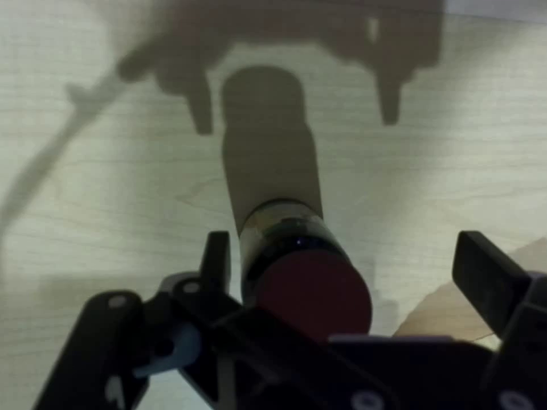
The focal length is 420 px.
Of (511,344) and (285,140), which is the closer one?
(511,344)

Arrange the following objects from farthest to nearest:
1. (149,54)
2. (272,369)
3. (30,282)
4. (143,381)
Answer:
(30,282) → (149,54) → (143,381) → (272,369)

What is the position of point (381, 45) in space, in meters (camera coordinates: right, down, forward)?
(0.053, -0.079, 0.209)

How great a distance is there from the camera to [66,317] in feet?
0.745

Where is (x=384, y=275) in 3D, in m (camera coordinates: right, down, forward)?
(0.063, 0.040, 0.240)

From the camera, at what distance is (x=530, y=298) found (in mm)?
112

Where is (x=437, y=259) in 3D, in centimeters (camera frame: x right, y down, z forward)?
(9.3, 3.1, 24.0)

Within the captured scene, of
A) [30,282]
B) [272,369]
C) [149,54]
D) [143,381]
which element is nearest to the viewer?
[272,369]

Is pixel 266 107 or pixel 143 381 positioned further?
pixel 266 107

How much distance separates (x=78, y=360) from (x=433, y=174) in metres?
0.196

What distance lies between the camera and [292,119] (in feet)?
0.699

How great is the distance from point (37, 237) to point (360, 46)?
0.626 feet

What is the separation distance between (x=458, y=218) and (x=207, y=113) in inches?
5.85

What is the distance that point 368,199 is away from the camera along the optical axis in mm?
227

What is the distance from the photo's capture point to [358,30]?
0.676 feet

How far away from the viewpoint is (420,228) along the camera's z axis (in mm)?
234

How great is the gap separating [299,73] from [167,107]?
6.7 centimetres

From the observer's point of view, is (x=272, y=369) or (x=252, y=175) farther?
(x=252, y=175)

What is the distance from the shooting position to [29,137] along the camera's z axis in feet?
0.666

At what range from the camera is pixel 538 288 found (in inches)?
4.62

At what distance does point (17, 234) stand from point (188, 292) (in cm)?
14.9

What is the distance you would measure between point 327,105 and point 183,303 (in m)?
0.139

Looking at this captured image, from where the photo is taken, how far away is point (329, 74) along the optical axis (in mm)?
210
